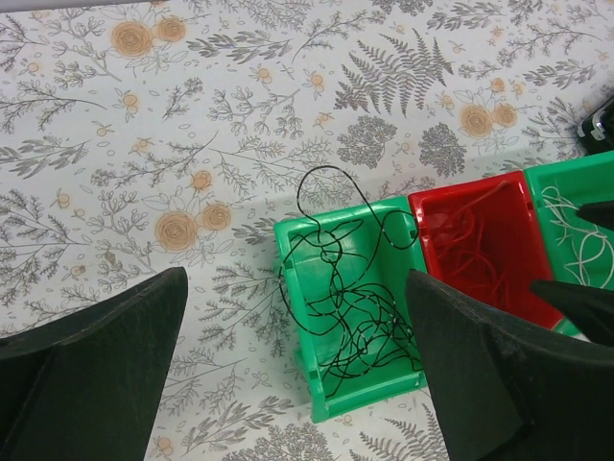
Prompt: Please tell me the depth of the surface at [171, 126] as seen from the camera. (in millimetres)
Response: 376 mm

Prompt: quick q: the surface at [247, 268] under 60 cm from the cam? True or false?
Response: true

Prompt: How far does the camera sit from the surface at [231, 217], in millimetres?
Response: 376 mm

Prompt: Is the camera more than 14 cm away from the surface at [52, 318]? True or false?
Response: true

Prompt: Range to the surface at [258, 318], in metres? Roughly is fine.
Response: 0.37 m

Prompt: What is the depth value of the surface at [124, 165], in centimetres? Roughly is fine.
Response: 36 cm

